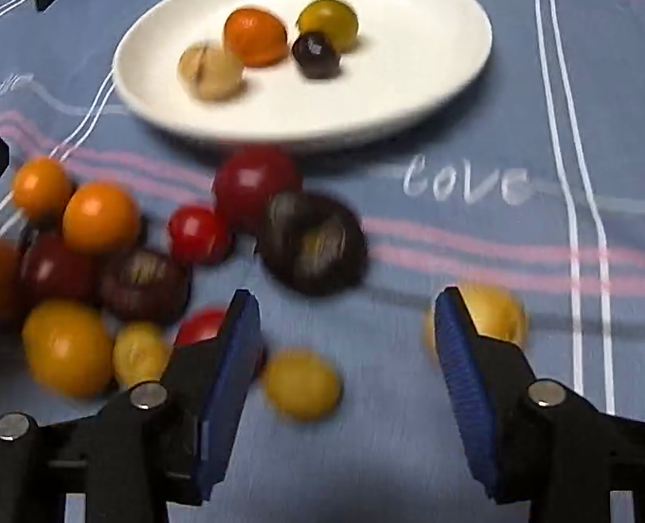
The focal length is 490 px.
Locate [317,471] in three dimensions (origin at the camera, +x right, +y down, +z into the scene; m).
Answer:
(-0.003, 0.077, 0.166)

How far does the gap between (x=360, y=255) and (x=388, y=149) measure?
8.3cm

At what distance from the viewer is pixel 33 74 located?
335 mm

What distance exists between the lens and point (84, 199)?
0.215m

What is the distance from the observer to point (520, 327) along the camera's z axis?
6.52 inches

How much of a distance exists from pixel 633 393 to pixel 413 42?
0.266 metres

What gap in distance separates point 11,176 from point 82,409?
6.67 inches

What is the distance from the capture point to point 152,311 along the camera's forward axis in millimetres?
196

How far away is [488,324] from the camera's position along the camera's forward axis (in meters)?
0.160

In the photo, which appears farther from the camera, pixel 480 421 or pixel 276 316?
pixel 276 316

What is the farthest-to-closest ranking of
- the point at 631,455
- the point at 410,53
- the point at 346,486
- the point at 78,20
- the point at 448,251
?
the point at 78,20, the point at 410,53, the point at 448,251, the point at 346,486, the point at 631,455

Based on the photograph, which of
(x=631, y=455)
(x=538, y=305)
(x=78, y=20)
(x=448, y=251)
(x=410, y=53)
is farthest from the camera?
(x=78, y=20)

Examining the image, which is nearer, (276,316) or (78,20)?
(276,316)

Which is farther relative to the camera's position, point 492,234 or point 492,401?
point 492,234

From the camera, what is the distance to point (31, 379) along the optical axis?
191 millimetres

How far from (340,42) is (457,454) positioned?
0.260m

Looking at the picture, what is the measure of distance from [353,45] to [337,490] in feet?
0.932

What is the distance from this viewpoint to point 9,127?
0.286 meters

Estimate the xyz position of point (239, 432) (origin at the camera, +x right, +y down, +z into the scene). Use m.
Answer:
(-0.032, 0.066, 0.178)

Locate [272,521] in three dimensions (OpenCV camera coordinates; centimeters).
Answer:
(-1.8, 9.3, 15.6)

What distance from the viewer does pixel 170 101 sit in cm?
29.3

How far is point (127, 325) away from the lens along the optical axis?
19.9 cm

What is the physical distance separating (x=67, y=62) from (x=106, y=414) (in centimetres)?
38.8
